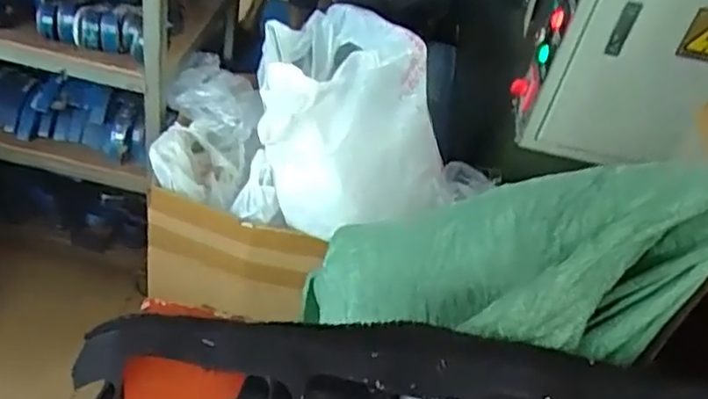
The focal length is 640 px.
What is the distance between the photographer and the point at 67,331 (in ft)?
5.178

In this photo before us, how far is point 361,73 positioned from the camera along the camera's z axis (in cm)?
114.6

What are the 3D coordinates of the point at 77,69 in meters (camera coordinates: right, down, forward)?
(-0.509, -0.239, 1.185)

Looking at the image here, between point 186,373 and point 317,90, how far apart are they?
2.161ft

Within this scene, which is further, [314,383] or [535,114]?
[535,114]

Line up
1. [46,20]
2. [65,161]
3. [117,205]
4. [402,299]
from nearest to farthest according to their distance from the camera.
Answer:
1. [402,299]
2. [46,20]
3. [65,161]
4. [117,205]

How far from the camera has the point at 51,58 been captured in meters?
1.141

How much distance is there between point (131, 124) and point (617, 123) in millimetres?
1009

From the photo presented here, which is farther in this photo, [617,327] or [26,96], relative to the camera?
[26,96]

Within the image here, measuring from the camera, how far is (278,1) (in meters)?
2.215

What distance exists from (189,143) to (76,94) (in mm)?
284

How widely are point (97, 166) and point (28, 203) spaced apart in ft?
0.947

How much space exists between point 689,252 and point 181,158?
3.025 ft

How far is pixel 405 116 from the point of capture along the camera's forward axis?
3.742 feet

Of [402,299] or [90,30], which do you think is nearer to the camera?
[402,299]

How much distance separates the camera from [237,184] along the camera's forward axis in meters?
1.311

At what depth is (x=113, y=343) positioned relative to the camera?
49.9 cm

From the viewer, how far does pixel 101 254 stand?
1.598 metres

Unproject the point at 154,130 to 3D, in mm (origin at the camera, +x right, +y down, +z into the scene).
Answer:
(-445, -154, 1432)

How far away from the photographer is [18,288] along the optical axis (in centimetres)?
157.8

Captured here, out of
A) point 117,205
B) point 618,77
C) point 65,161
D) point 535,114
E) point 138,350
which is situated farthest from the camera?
point 117,205

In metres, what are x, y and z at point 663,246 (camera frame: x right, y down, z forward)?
(0.276, 0.042, 0.573)

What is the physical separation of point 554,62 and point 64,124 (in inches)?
40.87
